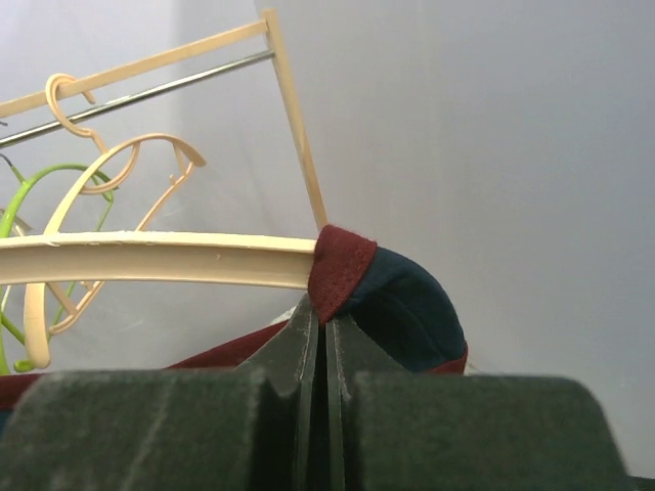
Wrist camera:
range to the spot at (627, 70): 33.5cm.
true distance the spot at (537, 28) to the spot at (344, 41): 29.9cm.
the spot at (486, 211) distance to camera: 53.7cm.
the spot at (486, 211) → the spot at (251, 149) length: 49.0cm.
d_depth(the spot at (344, 41), the spot at (562, 188)): 16.3cm.
